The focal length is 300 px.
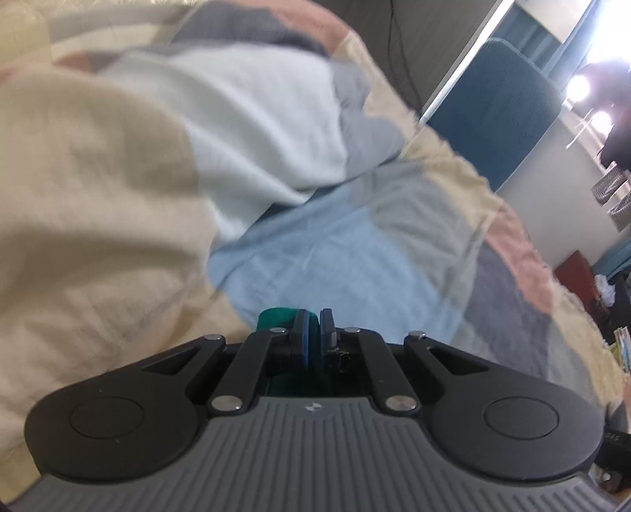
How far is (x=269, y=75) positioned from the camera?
15.7cm

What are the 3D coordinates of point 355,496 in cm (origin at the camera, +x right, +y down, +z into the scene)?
(0.7, 4.1, 3.5)

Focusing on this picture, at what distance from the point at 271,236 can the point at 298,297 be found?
0.175ft

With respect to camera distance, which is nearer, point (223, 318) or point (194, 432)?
point (194, 432)

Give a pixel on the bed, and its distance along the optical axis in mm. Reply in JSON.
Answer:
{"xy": [335, 260], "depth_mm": 251}

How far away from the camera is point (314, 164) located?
0.220m

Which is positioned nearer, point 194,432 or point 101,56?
point 194,432

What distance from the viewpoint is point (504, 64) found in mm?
696

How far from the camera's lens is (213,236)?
0.512 feet

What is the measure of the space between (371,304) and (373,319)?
13 mm

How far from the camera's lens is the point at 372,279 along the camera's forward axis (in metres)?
0.254

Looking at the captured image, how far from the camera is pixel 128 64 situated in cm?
9.7

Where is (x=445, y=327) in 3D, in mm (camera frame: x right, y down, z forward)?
(128, 77, 257)

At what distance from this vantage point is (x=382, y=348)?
0.288 feet

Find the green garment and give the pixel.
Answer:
[276, 316]

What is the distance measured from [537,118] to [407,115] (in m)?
0.706

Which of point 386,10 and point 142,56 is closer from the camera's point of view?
point 142,56

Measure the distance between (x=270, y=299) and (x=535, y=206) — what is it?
213.5cm

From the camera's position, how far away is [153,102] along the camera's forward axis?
10.5cm
